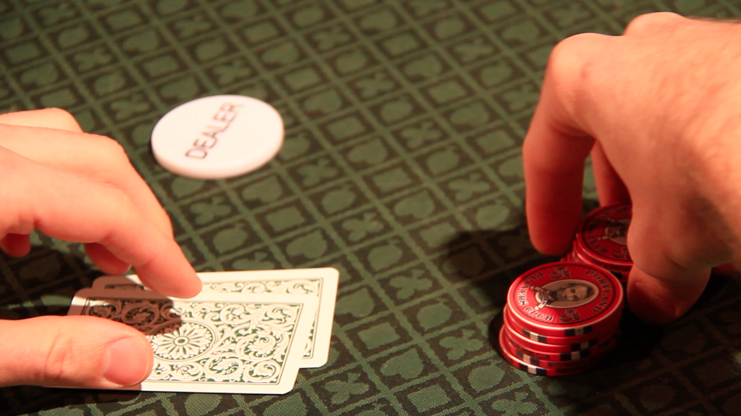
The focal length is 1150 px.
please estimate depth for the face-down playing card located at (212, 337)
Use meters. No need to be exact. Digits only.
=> 0.40
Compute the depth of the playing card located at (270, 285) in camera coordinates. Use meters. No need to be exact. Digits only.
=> 0.42
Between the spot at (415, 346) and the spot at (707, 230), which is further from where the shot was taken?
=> spot at (415, 346)
